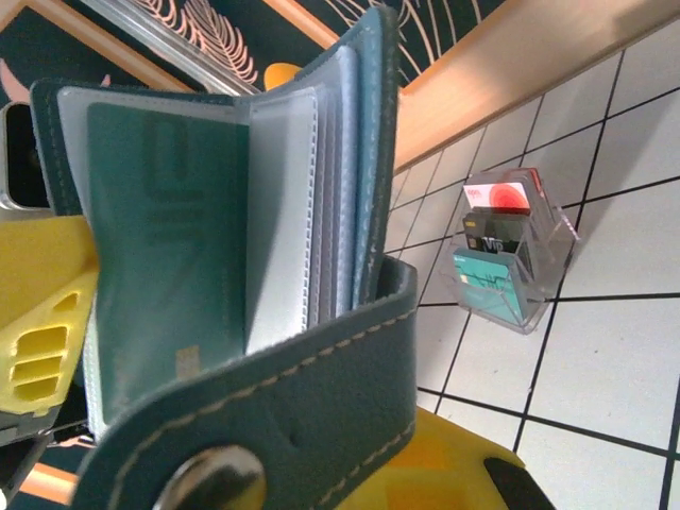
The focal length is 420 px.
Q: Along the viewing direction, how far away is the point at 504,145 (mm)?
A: 552 millimetres
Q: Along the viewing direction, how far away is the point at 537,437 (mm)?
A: 302 millimetres
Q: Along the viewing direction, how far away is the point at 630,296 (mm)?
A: 297 millimetres
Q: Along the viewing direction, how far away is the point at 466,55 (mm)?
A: 578 millimetres
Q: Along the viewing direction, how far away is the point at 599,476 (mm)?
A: 255 millimetres
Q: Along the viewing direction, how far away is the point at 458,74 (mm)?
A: 613 millimetres
